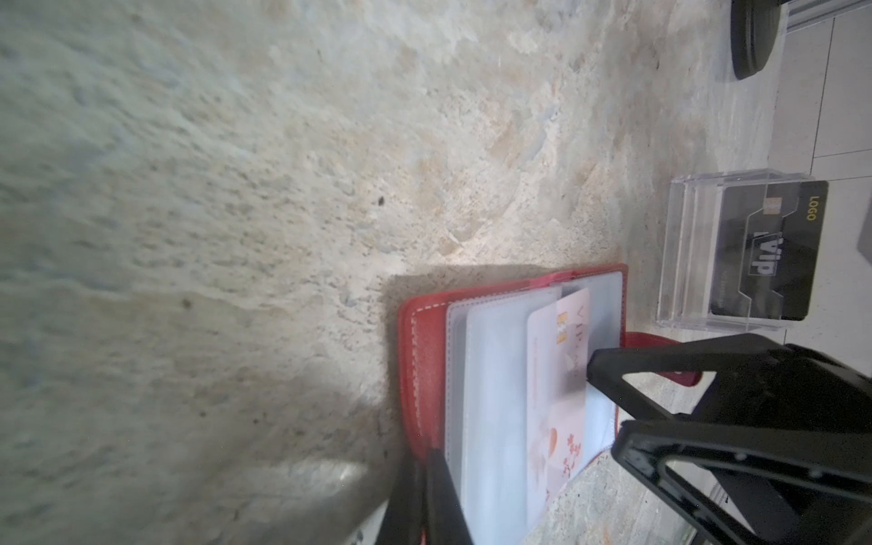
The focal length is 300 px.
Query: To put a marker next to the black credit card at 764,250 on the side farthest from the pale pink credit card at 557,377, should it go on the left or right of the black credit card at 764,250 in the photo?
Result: right
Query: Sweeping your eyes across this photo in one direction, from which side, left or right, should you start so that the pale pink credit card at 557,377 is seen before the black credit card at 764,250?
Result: left
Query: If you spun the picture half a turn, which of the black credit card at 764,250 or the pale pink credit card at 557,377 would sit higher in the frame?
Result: the pale pink credit card
